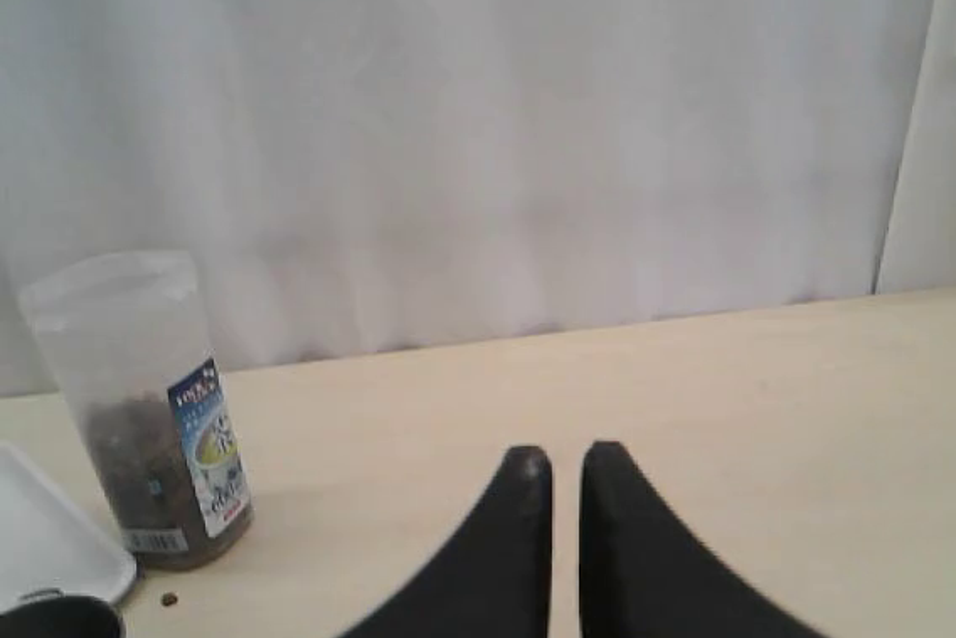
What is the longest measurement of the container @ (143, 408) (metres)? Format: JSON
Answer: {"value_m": 0.181}
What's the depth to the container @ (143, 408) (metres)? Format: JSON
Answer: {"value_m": 0.433}
